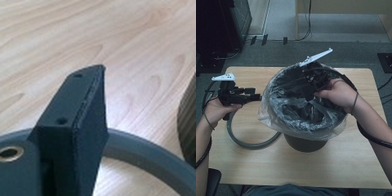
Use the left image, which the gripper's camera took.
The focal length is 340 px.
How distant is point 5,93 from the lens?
0.967ft

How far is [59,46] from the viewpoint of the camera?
1.113 ft

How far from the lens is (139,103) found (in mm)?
317

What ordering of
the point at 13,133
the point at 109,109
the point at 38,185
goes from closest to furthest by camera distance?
1. the point at 38,185
2. the point at 13,133
3. the point at 109,109

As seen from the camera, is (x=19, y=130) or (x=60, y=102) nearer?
(x=60, y=102)

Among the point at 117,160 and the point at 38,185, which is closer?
the point at 38,185

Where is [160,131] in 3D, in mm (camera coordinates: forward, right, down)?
(303, 56, 30)

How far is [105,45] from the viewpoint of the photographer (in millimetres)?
354

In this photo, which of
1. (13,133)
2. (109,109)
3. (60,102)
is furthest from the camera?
(109,109)

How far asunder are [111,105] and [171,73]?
0.267 feet

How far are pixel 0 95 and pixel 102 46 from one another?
0.112 meters

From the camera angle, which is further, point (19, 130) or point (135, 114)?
point (135, 114)

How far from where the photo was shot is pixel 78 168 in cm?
7.7

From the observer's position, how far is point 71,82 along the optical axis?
95 mm

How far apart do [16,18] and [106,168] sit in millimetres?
177

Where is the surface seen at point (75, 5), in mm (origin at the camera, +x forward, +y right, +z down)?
(381, -24, -102)

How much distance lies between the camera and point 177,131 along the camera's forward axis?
0.305 m

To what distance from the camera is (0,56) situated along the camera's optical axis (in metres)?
0.318

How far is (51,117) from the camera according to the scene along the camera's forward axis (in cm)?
7.9

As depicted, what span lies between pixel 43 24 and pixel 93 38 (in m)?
0.052

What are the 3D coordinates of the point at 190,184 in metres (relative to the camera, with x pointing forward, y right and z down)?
(0.262, 0.072, 0.067)

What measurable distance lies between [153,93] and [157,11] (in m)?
0.131

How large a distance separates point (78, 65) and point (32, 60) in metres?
0.041
